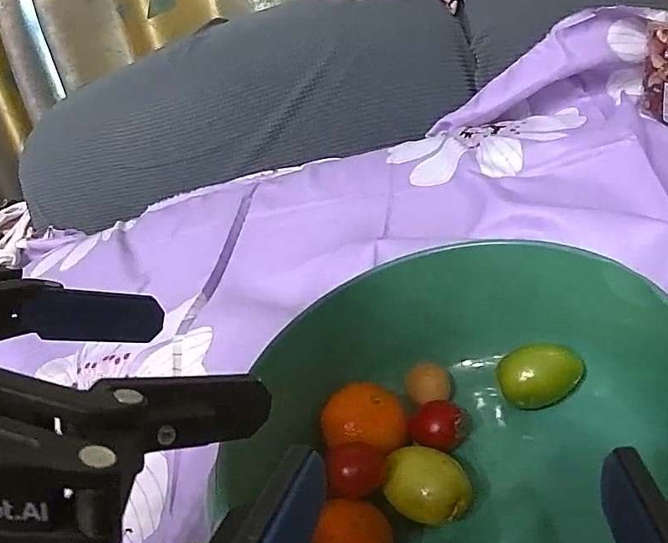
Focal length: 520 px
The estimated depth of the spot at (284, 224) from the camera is 51.4 centimetres.
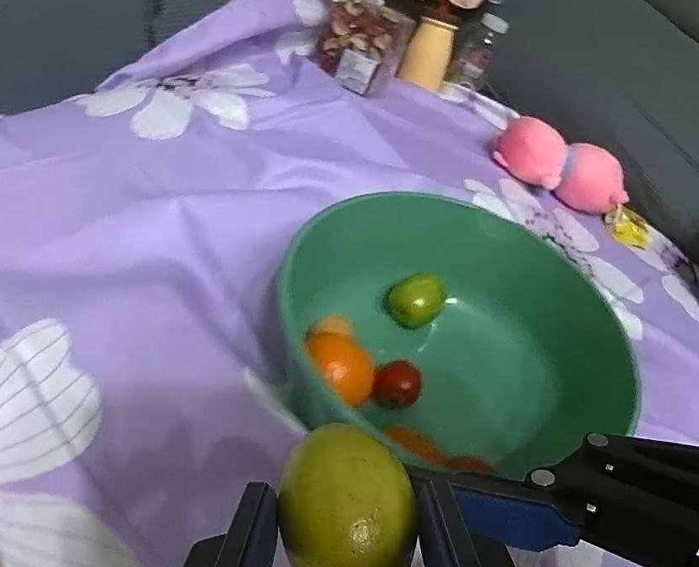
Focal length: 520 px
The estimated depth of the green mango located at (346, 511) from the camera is 10.3 centimetres.
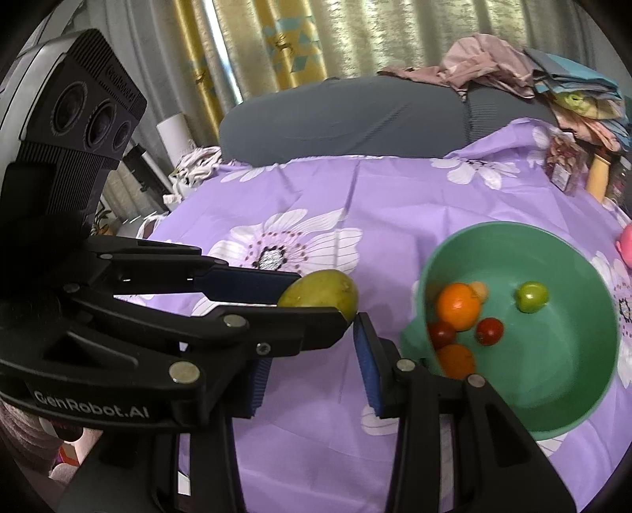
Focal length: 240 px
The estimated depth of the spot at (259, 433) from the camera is 15.8 centimetres.
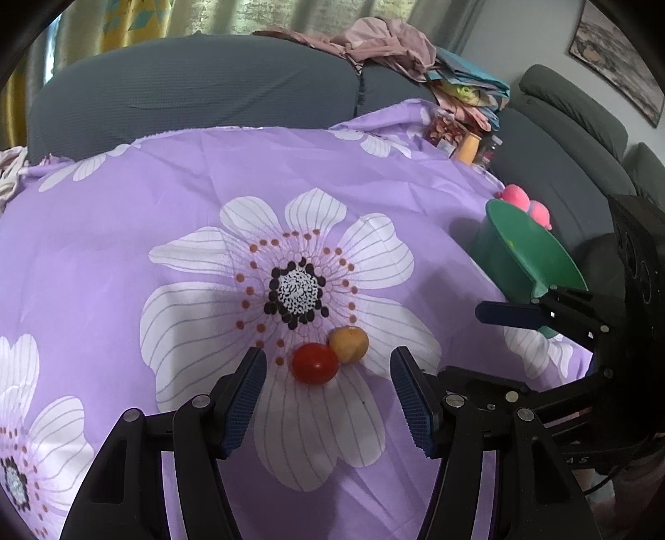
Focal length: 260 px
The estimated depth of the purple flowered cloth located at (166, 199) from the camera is 20.8 centimetres.
